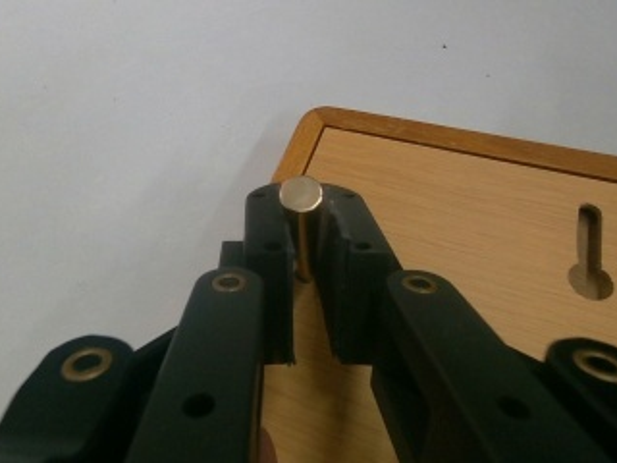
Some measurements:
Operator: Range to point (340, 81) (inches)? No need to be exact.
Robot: 7 in
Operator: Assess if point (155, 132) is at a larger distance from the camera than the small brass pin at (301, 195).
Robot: yes
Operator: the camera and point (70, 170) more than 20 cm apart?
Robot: no
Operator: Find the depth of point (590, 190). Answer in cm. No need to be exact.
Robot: 13 cm
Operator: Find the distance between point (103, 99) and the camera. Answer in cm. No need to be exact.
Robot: 14 cm
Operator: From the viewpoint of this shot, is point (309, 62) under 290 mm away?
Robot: yes
